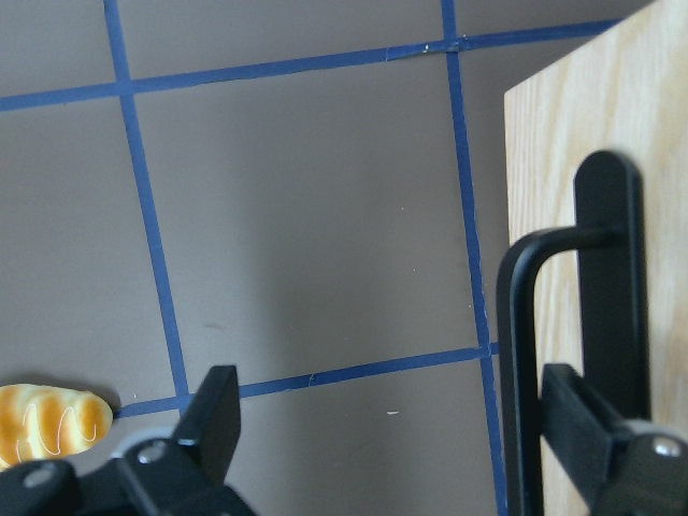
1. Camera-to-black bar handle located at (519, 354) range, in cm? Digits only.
14.3
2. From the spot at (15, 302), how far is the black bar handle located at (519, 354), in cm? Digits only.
37.4
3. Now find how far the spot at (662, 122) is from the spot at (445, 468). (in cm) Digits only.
33.8
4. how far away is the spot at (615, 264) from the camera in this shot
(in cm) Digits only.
16.1
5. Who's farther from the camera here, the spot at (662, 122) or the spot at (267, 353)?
spot at (267, 353)
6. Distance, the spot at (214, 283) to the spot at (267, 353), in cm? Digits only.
6.7
